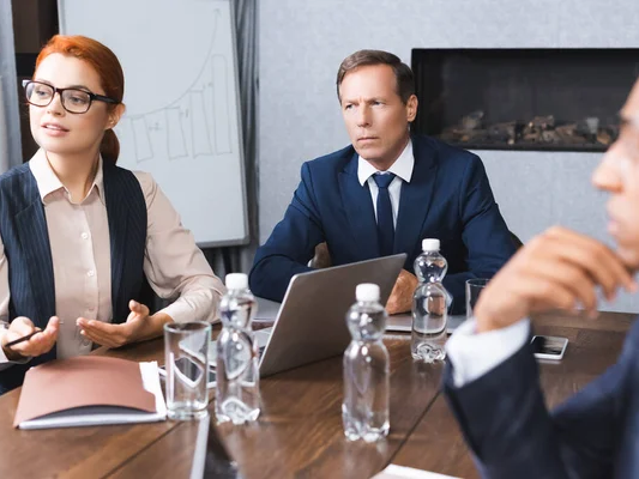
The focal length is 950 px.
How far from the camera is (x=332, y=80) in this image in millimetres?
4090

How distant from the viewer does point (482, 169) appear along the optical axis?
2.44 metres

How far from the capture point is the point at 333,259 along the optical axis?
2.45 meters

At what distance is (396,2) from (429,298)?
8.42 feet

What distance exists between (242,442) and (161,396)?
20 centimetres

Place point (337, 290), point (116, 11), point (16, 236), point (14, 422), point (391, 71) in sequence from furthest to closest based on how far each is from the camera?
1. point (116, 11)
2. point (391, 71)
3. point (16, 236)
4. point (337, 290)
5. point (14, 422)

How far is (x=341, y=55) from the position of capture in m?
4.08

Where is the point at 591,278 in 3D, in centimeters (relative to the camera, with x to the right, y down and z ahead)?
(23, 3, 80)

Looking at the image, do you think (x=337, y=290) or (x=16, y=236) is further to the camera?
(x=16, y=236)

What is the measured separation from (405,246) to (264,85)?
202cm

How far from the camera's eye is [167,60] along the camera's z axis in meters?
3.75

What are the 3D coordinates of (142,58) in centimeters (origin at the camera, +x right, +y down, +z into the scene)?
(-69, -70, 367)

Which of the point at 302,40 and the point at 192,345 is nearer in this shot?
the point at 192,345

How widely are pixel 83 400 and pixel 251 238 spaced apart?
307 cm

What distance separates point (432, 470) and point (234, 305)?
14.4 inches

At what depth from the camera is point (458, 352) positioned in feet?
2.85

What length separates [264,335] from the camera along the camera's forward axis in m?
1.71

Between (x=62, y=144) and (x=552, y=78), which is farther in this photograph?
(x=552, y=78)

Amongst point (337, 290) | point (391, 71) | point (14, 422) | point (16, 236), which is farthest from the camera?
point (391, 71)

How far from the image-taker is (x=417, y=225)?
234 cm

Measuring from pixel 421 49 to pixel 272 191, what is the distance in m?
0.90

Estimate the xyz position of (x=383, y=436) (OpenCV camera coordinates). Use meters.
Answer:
(0.08, 0.26, 1.25)

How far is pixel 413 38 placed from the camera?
3981mm
